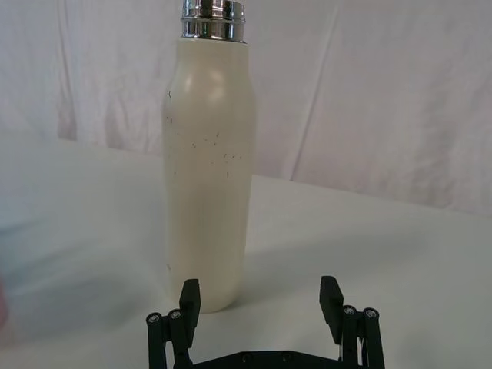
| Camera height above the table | 7.8 in. |
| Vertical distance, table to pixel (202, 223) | 3.5 in. |
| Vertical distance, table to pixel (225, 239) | 2.9 in. |
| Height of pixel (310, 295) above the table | 0.0 in. |
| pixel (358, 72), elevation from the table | 7.4 in. |
